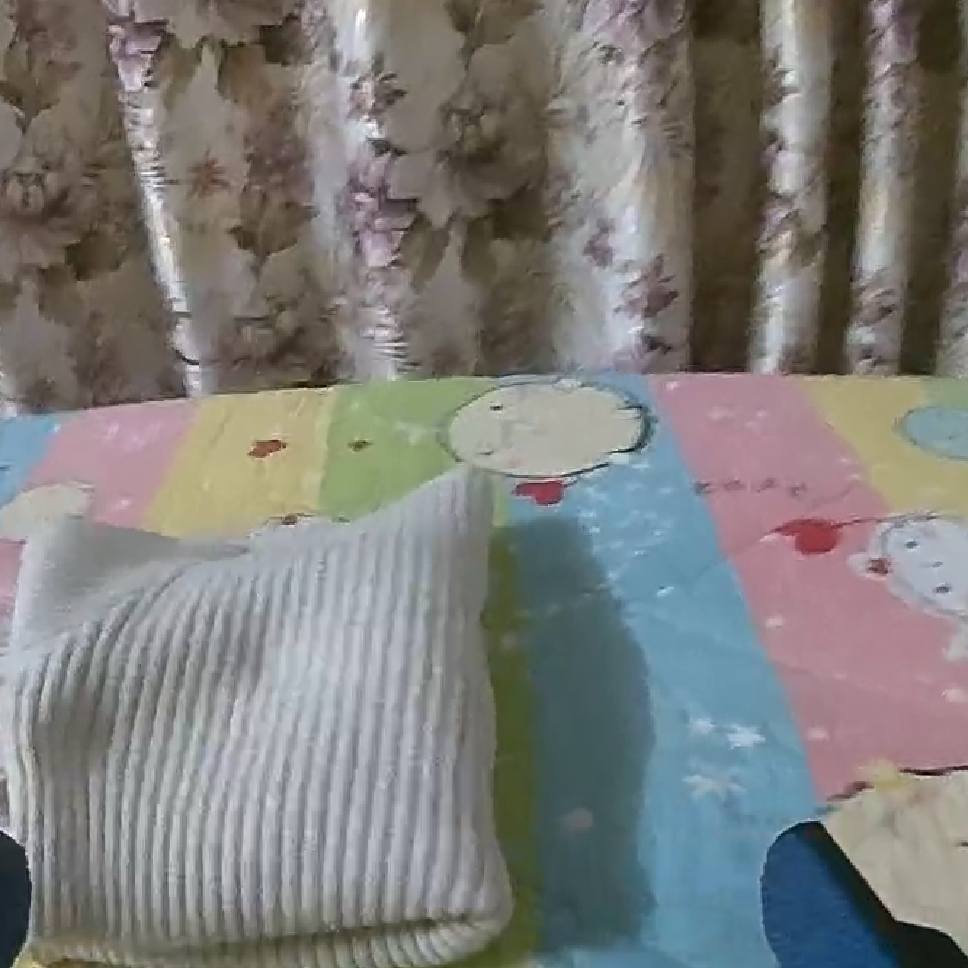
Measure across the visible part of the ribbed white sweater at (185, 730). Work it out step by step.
Physical size ~ 16.3 cm
Edge pixels: (1, 740), (493, 716)
Apparent size = sqrt((493 - 1)**2 + (740 - 716)**2) = 493 px
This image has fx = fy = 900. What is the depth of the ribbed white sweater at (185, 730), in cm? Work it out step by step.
Distance from the camera = focal length * physical size / apparent size = 900 * 16.3 / 493 = 29.8 cm
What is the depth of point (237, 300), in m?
0.86
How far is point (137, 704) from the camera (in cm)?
29.8
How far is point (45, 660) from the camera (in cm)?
29.5
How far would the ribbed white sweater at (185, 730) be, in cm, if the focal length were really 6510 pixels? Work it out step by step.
Distance from the camera = focal length * physical size / apparent size = 6510 * 16.3 / 493 = 215.2 cm
